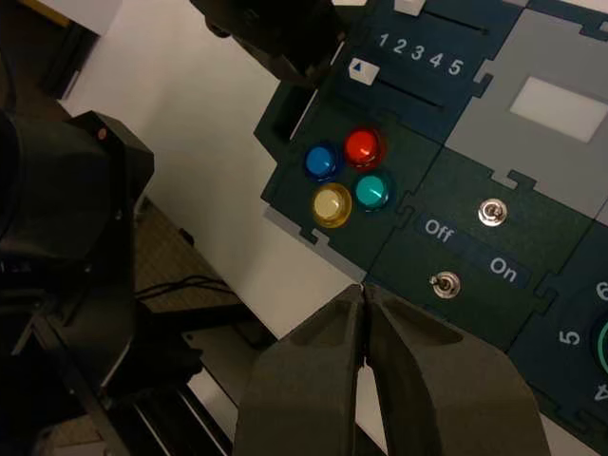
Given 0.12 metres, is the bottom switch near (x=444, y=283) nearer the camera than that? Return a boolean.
False
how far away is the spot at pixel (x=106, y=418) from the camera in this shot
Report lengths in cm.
It's roughly 36.7 centimetres from the lens.
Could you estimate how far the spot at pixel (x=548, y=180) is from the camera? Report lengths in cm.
22.8 centimetres from the camera.
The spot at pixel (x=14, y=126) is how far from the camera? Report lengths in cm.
Estimated at 32.9 centimetres.
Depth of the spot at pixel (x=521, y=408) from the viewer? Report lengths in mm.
67 millimetres.
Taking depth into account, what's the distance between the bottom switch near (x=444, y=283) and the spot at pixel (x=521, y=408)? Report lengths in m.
I'd say 0.191 metres.
